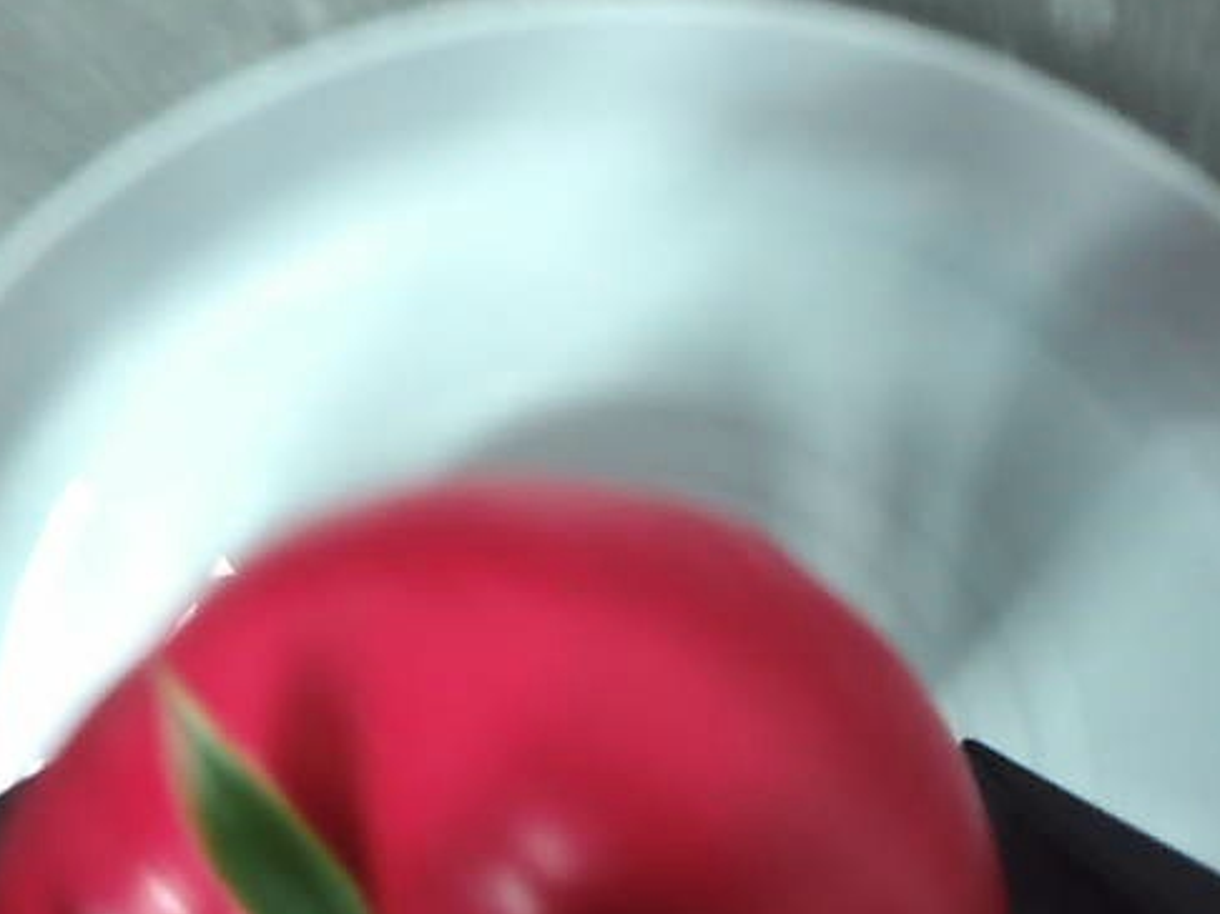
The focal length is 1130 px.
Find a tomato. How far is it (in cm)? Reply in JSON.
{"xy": [643, 807], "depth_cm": 6.9}
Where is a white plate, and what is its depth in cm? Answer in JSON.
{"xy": [799, 262], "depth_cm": 12.8}
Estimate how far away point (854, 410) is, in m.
0.13
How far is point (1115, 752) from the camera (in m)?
0.13
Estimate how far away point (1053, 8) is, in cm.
13.1
